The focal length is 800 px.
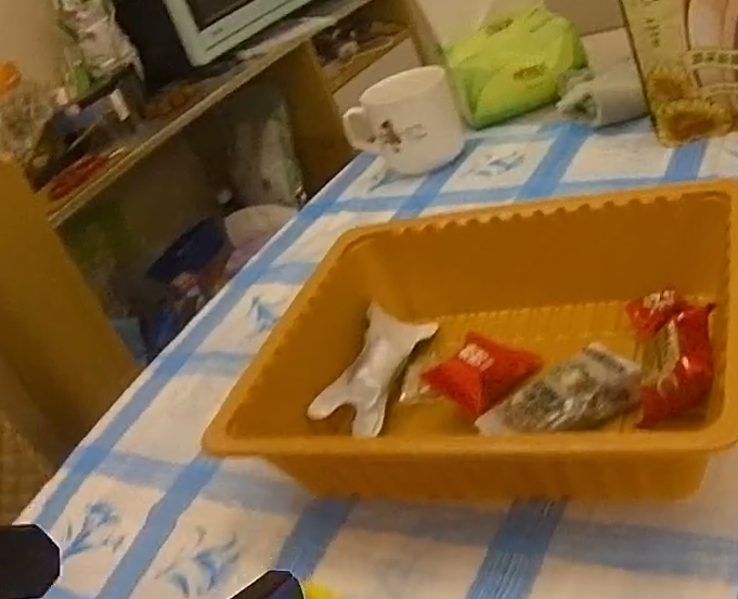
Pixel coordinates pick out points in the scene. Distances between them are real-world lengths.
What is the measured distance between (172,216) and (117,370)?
56.2 centimetres

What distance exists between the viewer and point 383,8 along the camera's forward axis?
156.8 cm

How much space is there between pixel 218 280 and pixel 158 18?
452 mm

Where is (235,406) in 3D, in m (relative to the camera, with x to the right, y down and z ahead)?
(-0.074, 0.057, 0.437)

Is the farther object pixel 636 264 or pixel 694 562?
pixel 636 264

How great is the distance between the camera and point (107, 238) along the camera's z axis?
1.48 metres

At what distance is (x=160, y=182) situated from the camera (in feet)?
5.26

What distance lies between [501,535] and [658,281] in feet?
0.64

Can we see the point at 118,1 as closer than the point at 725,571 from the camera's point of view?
No

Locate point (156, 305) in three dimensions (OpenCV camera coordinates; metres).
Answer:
(-0.355, 0.005, 1.320)

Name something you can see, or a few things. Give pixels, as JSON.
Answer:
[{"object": "orange tray", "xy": [423, 469]}]

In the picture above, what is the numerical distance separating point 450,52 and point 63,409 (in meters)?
0.89

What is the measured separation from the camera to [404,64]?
159.0cm

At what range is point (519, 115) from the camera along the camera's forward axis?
806 millimetres

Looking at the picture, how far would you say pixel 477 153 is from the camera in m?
0.77

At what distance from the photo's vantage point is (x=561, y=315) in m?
0.50

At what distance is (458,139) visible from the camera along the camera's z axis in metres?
0.76

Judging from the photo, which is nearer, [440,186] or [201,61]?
[440,186]
